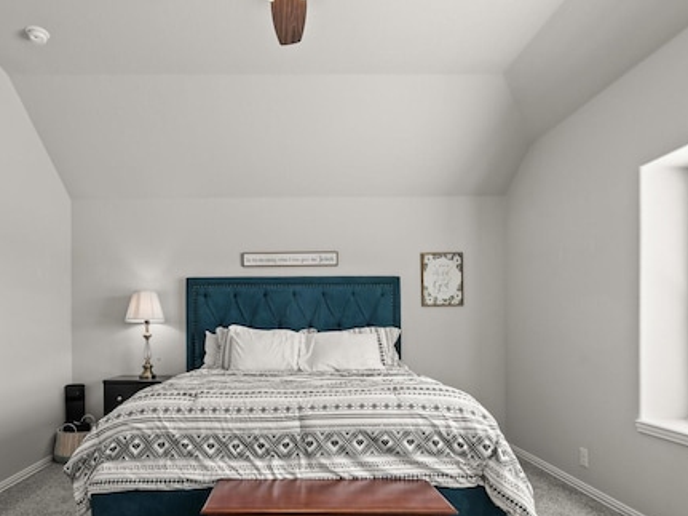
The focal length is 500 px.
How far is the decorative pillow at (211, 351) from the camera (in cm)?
412.5
